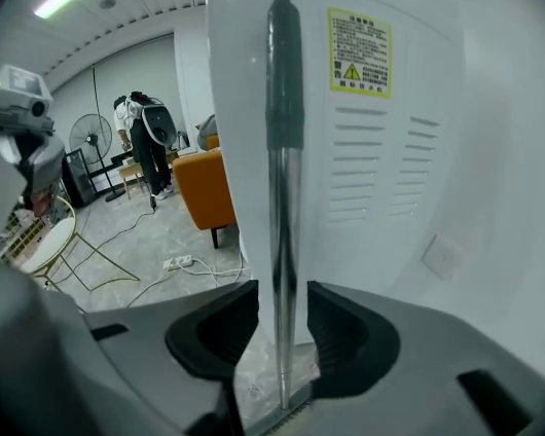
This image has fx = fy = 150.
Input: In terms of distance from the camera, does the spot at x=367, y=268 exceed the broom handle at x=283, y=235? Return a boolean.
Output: True
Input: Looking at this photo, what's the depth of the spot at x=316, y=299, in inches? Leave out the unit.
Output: 3.7
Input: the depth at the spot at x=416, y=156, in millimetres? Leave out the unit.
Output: 120
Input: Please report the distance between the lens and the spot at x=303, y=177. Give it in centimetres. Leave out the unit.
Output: 13.8
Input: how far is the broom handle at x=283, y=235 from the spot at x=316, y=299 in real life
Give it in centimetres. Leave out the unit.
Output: 4.7
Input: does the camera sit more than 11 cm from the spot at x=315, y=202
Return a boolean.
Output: True
